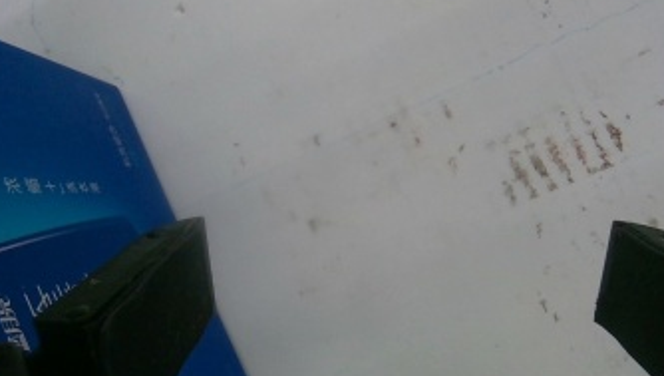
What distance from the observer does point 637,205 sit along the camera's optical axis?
0.24 meters

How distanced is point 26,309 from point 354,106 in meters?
0.18

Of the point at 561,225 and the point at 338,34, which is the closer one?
the point at 561,225

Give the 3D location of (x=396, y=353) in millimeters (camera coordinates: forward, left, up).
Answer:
(258, -40, -101)

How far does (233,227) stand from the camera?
274 mm

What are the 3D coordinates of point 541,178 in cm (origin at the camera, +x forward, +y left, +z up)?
(24.4, -12.2, 0.6)

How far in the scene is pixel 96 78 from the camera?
28.8 centimetres

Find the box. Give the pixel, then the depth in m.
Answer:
(26,168), 0.186 m

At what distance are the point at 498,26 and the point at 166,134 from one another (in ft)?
0.70

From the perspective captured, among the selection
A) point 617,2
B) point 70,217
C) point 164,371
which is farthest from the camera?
point 617,2

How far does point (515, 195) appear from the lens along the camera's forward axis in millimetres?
246

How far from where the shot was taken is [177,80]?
0.28 meters

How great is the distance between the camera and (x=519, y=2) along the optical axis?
24.5 cm

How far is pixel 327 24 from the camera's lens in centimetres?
26.3

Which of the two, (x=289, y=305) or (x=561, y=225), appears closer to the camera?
(x=561, y=225)

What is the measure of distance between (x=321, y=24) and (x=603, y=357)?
260 mm

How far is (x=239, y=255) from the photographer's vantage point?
0.27 meters

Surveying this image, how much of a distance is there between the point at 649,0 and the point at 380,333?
24.6 cm
